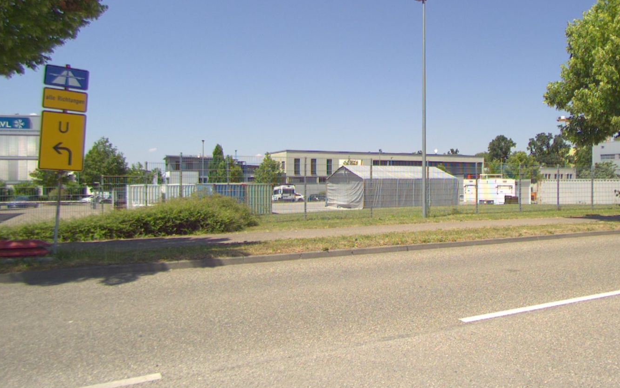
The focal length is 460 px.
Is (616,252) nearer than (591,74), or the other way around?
(616,252)

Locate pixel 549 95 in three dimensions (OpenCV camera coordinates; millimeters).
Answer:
(8349, -3291, 15053)

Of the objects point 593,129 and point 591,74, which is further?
point 593,129

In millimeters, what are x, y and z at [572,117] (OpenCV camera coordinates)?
(9387, -2607, 15397)

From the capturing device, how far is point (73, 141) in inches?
305

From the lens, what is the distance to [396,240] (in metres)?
9.01

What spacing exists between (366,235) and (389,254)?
1153mm

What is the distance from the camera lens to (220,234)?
11054 millimetres

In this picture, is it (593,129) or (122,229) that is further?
(593,129)

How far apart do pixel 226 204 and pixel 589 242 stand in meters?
9.13

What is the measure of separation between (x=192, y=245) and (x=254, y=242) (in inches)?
42.1

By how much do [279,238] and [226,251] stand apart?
1.49m

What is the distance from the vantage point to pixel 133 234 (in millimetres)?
11207

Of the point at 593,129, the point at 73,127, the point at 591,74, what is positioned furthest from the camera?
the point at 593,129

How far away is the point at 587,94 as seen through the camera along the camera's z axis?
500 inches

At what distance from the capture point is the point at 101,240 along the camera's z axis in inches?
398

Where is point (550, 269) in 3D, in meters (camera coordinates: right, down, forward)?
(3.79, 1.14, 6.91)

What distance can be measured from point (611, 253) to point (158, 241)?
8930 mm

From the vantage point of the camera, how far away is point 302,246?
26.6 ft

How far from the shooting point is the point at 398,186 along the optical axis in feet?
149

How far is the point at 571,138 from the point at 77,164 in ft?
50.0

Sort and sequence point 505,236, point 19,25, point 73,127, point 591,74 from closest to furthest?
point 19,25 < point 73,127 < point 505,236 < point 591,74

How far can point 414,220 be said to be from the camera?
45.7ft
